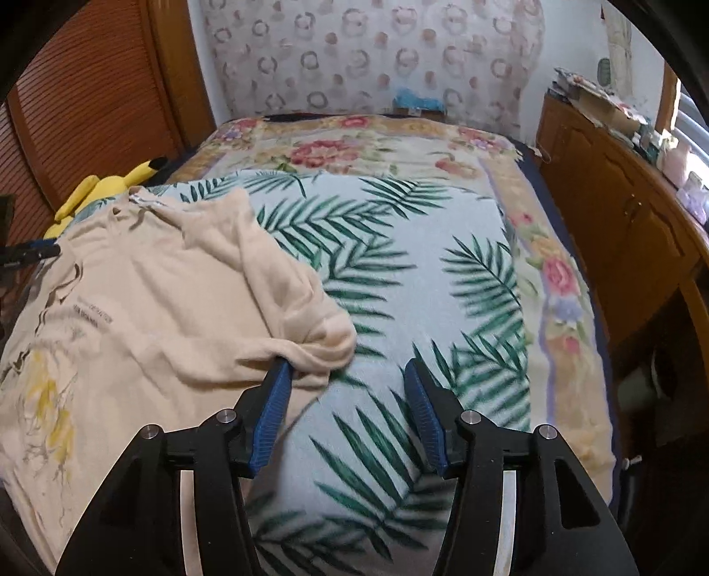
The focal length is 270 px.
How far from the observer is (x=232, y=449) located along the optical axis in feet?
0.215

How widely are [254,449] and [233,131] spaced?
4.563ft

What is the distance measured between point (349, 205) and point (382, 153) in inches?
30.61

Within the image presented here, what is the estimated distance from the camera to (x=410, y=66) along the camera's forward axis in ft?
4.124

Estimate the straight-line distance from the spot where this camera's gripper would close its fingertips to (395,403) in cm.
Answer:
2.8

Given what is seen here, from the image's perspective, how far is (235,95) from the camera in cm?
156.4

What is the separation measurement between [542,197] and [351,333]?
2.996 feet

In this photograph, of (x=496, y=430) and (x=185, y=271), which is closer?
(x=496, y=430)

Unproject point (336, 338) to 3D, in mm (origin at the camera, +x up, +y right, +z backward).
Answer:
(-21, -5, -129)

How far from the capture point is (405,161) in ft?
2.674

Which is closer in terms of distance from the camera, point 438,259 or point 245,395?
point 245,395

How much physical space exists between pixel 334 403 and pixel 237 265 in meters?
0.107

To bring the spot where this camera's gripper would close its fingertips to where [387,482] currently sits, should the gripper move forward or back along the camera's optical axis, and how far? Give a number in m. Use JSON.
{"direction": "back", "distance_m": 0.031}

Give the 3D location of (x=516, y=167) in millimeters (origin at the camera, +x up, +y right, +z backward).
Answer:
(468, 630, -790)

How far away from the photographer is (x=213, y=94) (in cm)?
152.3

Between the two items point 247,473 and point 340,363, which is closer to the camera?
point 247,473

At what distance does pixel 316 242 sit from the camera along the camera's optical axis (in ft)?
0.616

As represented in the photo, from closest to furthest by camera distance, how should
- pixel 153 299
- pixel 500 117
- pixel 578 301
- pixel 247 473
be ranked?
1. pixel 247 473
2. pixel 153 299
3. pixel 578 301
4. pixel 500 117

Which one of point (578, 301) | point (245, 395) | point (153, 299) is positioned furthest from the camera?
point (578, 301)

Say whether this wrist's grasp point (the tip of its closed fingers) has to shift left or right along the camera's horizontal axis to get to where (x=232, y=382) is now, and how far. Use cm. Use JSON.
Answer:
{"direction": "left", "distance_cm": 5.6}

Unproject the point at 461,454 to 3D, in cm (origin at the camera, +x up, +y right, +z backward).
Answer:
(-4.7, 3.3, -6.5)

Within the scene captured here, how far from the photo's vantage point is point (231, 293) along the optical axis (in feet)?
0.524

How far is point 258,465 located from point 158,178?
110.1 cm

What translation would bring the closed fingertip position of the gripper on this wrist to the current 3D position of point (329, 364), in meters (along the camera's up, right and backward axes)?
(0.003, -0.009, 0.003)

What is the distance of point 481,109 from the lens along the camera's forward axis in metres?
1.326

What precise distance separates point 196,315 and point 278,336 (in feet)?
0.195

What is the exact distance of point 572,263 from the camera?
0.507m
